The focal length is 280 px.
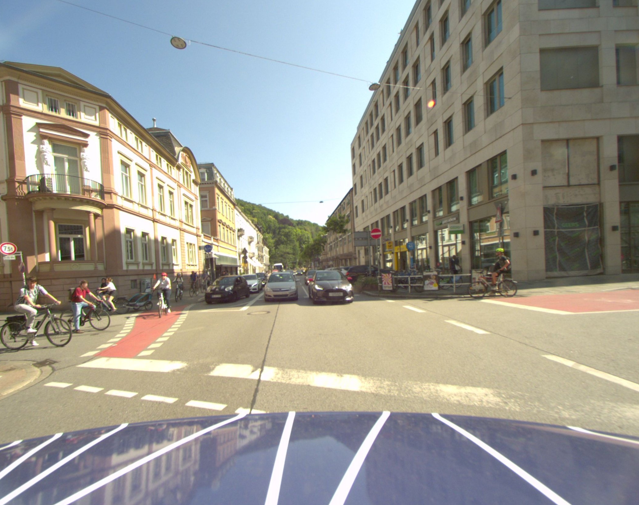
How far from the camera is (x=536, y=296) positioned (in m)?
12.7

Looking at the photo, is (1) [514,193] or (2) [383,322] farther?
(1) [514,193]

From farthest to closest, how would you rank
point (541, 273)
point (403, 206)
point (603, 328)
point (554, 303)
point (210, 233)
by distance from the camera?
point (210, 233), point (403, 206), point (541, 273), point (554, 303), point (603, 328)

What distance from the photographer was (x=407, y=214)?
1274 inches

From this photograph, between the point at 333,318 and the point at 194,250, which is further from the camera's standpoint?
the point at 194,250

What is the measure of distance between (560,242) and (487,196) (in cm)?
482

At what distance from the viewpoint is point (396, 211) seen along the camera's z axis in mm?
35991

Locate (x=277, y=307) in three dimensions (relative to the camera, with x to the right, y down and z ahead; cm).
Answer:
(-192, 244, 1201)

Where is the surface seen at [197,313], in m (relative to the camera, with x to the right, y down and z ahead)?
(-5.38, 2.67, 11.48)

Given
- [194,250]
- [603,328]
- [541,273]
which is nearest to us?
[603,328]

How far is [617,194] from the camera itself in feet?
56.9

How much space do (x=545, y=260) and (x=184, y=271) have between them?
1052 inches

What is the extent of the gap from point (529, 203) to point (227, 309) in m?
17.1

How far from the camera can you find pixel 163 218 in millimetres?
22341

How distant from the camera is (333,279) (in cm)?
1436

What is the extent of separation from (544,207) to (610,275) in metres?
5.15

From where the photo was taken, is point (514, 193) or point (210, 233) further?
point (210, 233)

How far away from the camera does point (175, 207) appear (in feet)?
81.6

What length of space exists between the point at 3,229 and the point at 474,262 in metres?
28.5

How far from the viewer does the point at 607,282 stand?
1487cm

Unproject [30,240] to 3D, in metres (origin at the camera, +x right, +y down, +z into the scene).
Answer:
(-14.63, -0.62, 12.72)

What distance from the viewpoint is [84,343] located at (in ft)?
22.4

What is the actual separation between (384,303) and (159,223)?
60.7ft
